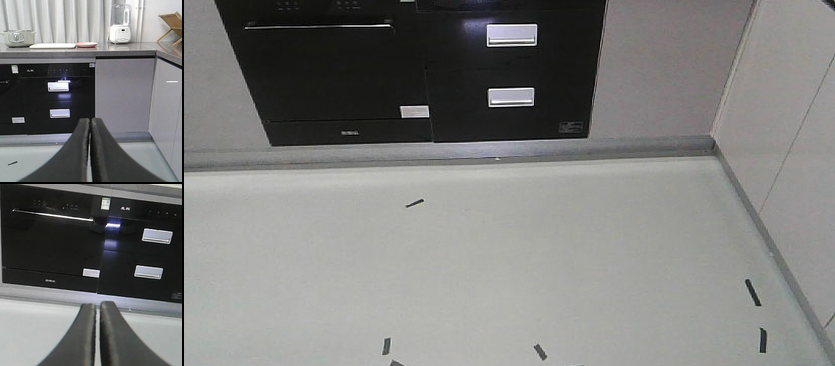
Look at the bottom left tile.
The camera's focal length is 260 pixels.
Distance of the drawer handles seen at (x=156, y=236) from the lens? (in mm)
about 1458 mm

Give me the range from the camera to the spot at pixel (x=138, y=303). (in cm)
about 169.4 cm

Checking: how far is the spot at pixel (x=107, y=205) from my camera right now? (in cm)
about 137.6 cm

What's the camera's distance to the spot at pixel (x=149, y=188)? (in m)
about 1.314 m

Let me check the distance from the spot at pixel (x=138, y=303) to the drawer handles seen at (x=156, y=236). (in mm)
about 471 mm

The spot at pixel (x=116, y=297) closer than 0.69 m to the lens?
no

